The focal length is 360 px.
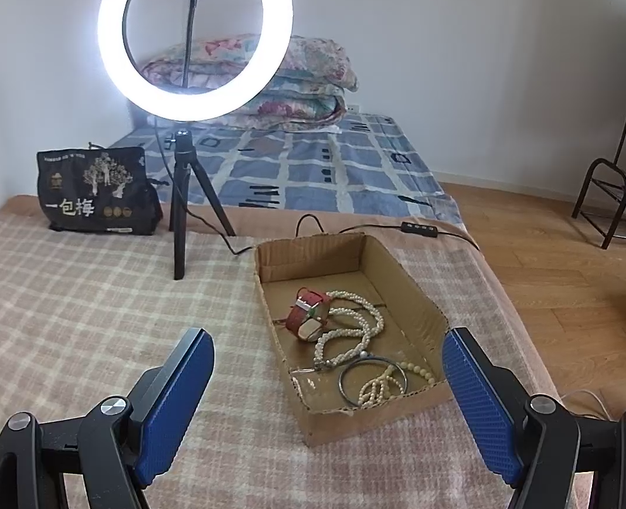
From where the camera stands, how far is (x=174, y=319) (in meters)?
0.42

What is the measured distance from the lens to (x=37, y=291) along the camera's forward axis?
41.4 centimetres

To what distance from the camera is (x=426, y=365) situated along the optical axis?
0.38 meters

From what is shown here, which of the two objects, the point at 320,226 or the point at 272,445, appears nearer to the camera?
the point at 272,445

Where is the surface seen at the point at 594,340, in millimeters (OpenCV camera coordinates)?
(866, 283, 844)

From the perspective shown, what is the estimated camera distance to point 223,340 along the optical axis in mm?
397

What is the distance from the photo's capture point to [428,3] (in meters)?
1.27

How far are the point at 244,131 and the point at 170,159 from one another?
0.34 m

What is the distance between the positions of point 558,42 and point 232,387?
6.578ft

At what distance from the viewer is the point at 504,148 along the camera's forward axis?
1.64 meters

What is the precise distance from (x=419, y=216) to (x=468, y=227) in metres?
0.78

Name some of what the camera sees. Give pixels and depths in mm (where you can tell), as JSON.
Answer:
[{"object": "small tripod", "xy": [180, 218], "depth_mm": 481}, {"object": "cardboard box", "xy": [276, 316]}, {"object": "wooden floor", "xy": [570, 269], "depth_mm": 1170}, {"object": "red-strapped watch", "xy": [308, 316], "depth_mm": 378}, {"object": "black printed bag", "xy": [94, 193], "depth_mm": 522}, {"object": "lit ring light", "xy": [194, 23]}]

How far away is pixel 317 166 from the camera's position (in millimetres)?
922

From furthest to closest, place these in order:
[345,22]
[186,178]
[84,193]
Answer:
[345,22] > [84,193] > [186,178]

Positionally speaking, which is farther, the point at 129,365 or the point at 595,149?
the point at 595,149

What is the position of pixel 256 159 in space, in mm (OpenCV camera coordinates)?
(-153, -254, 936)

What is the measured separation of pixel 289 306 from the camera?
45.2 centimetres

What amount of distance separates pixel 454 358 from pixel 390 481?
0.24 metres
